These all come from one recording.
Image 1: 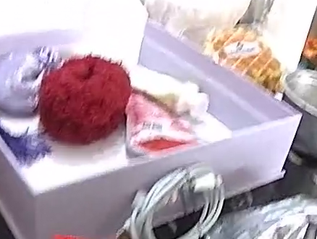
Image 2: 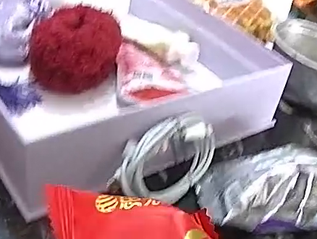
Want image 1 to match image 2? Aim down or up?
down
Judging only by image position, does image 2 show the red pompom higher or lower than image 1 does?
higher
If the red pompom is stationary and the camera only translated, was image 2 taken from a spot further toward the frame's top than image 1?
no
